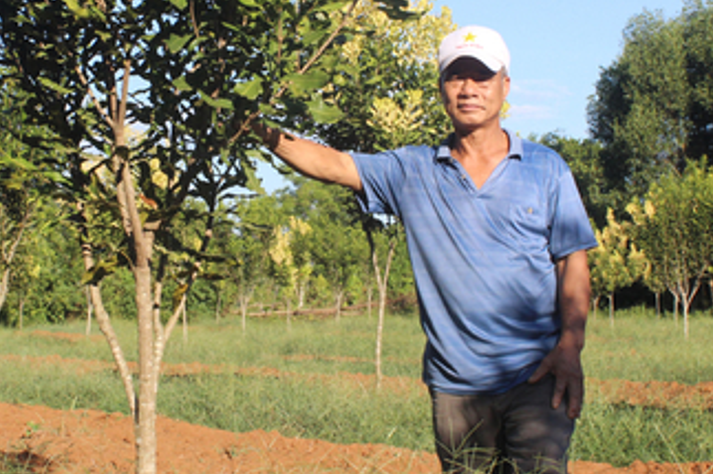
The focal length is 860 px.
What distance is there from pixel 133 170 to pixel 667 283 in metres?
25.9

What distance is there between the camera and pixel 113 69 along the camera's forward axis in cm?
338

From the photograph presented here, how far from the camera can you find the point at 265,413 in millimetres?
9865

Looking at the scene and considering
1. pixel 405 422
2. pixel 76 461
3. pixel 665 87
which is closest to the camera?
pixel 76 461

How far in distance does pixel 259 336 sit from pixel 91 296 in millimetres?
20595

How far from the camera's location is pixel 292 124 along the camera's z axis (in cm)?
354

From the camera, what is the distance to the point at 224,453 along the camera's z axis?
746 centimetres

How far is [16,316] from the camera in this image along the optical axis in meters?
31.7

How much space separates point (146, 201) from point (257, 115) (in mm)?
709

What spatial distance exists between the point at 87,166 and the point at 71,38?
0.58 m

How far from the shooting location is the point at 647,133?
1534 inches

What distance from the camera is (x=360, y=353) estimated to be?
19713mm

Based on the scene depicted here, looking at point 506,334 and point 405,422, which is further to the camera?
point 405,422

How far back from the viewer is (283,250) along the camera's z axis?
28.9 meters

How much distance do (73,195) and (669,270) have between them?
25.1 metres

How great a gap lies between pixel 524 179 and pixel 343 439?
18.7 ft

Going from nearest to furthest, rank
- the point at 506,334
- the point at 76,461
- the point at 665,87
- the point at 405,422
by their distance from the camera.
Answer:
the point at 506,334, the point at 76,461, the point at 405,422, the point at 665,87

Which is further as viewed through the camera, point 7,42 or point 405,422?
point 405,422

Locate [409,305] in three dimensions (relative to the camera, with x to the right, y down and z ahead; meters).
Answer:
(2.21, 2.94, 39.30)

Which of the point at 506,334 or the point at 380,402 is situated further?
the point at 380,402

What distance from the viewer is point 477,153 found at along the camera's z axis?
11.2 ft

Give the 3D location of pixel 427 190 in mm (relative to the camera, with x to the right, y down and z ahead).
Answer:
(258, -181, 3320)

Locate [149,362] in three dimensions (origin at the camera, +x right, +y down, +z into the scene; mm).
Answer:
(-862, 519, 3542)
